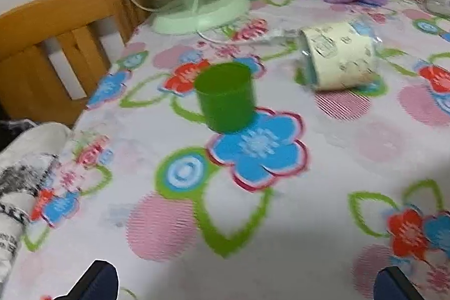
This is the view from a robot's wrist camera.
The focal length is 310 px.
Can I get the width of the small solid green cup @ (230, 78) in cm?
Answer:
My estimate is 5 centimeters.
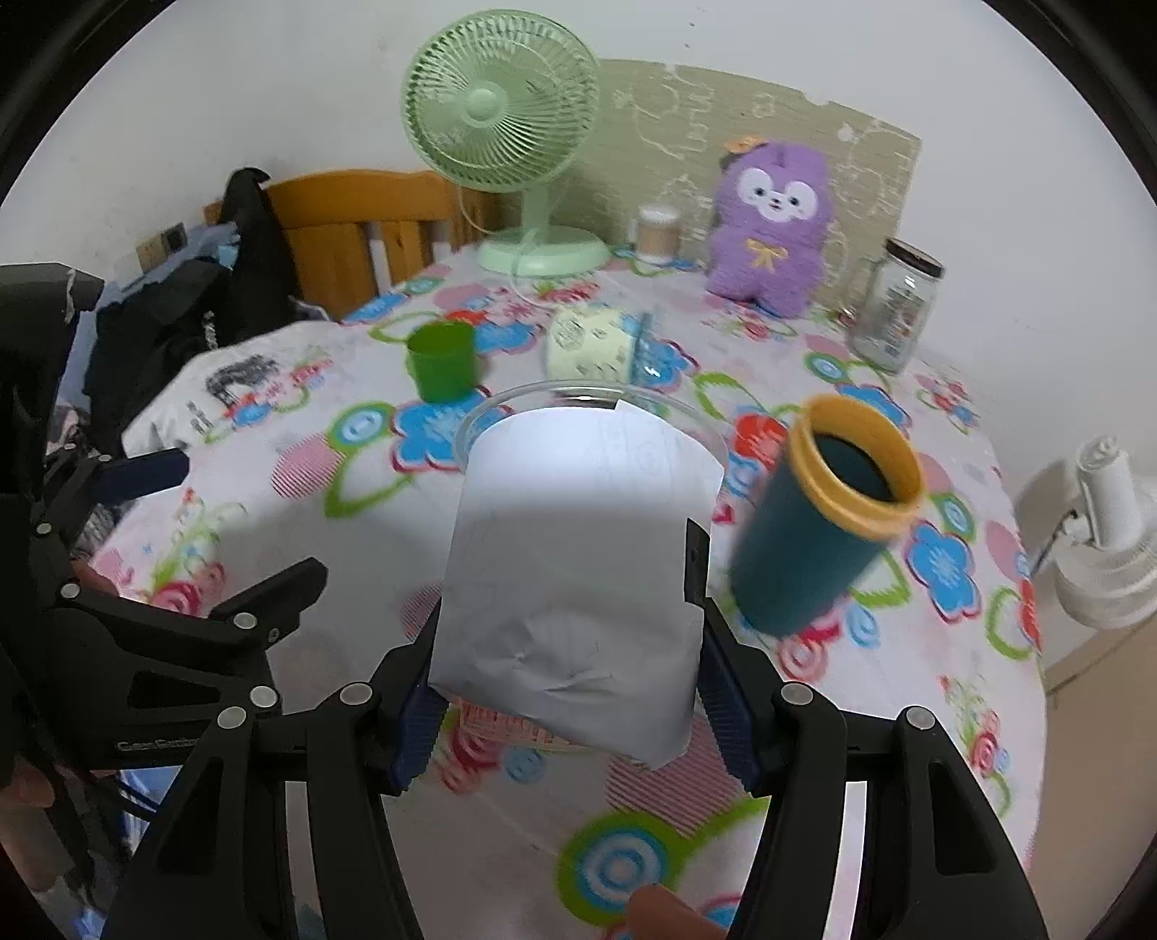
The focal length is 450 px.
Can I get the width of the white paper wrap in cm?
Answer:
My estimate is 5 centimeters.
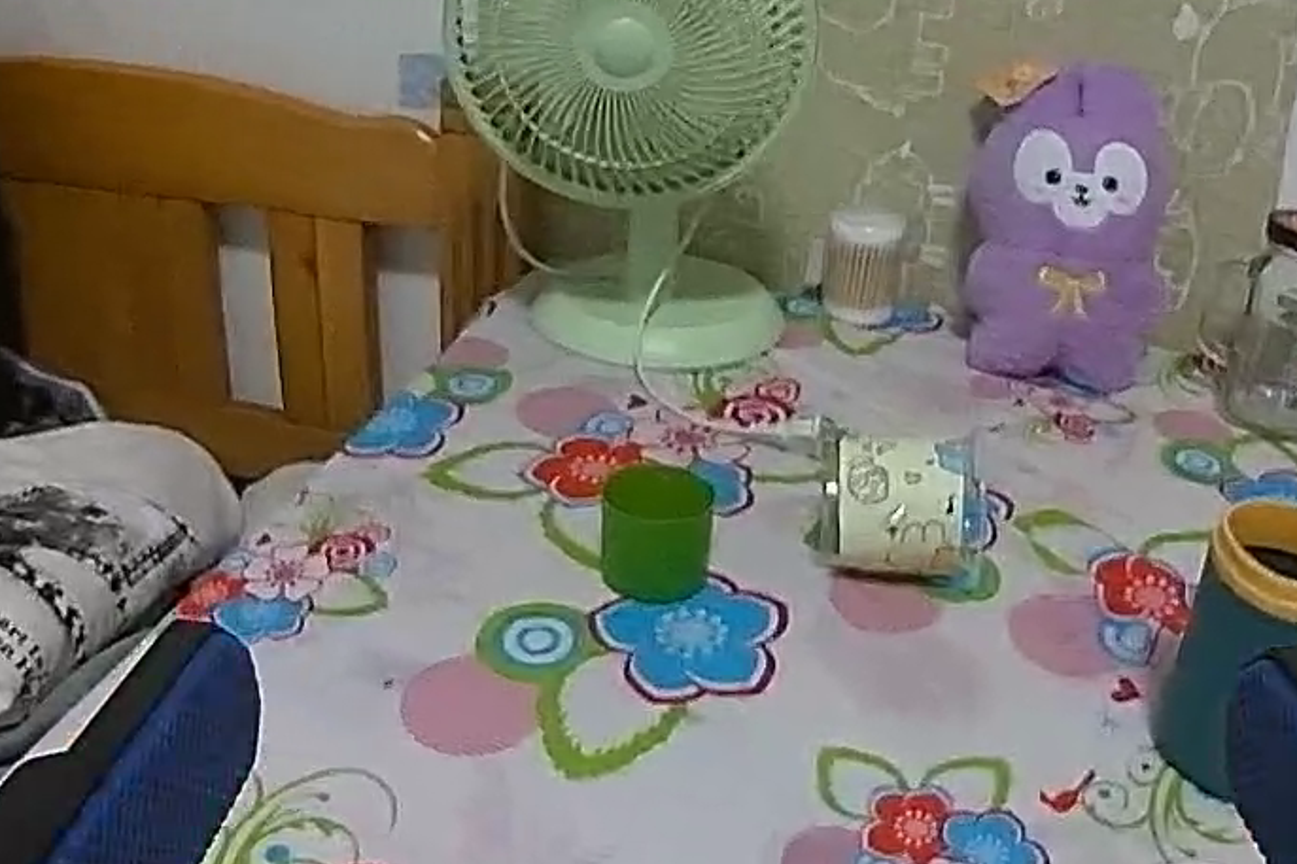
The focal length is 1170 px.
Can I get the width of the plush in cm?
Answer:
My estimate is 13 centimeters.
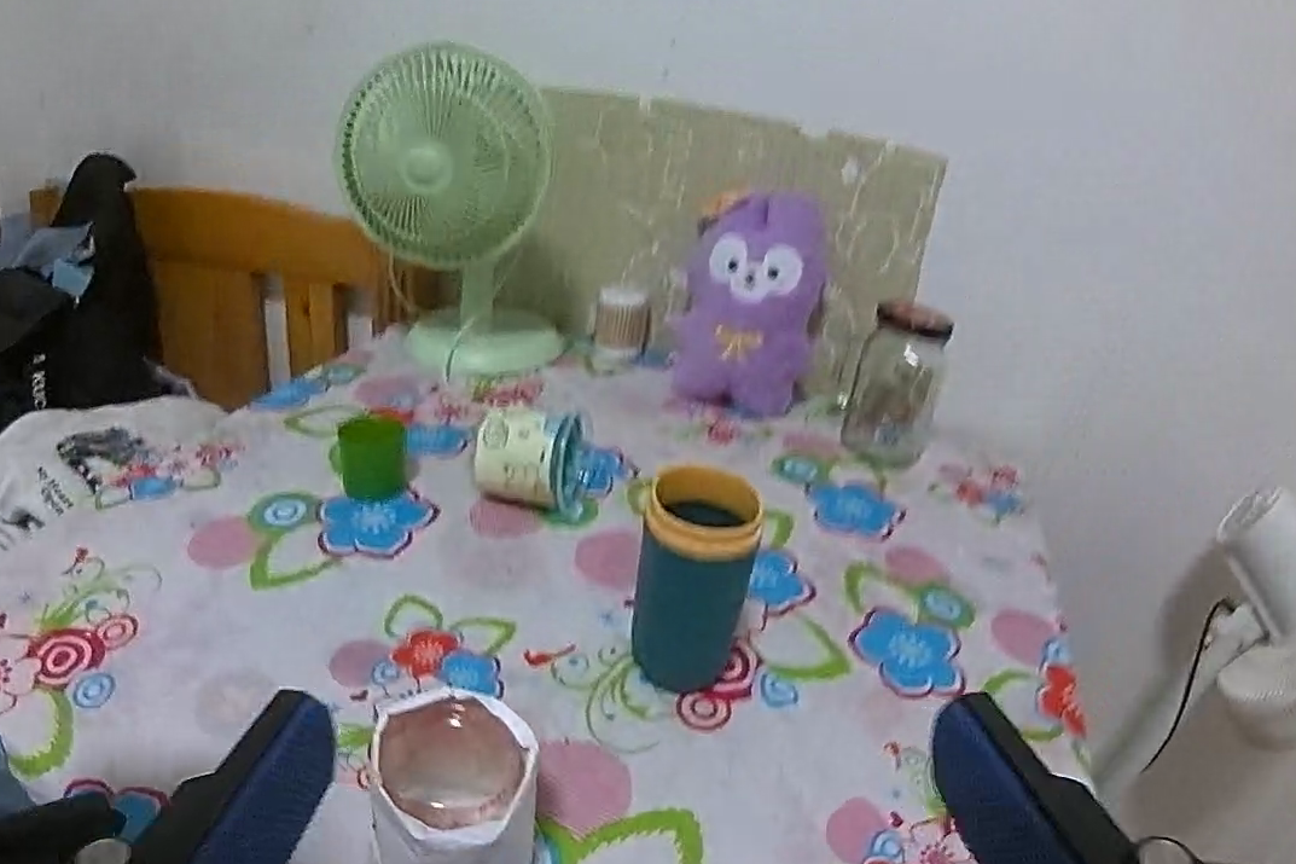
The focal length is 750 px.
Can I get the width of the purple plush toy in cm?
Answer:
My estimate is 13 centimeters.
